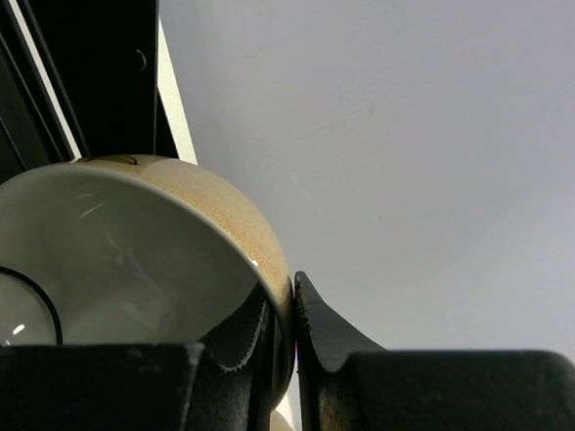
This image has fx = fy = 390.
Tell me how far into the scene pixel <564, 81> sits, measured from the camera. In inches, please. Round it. 13 in.
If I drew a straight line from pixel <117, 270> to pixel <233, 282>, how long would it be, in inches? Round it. 2 in.
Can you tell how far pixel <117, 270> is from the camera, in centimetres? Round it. 16 cm.
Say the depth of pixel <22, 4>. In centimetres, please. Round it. 16 cm.
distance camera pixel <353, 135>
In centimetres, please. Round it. 40 cm.
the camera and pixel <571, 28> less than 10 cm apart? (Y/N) N.
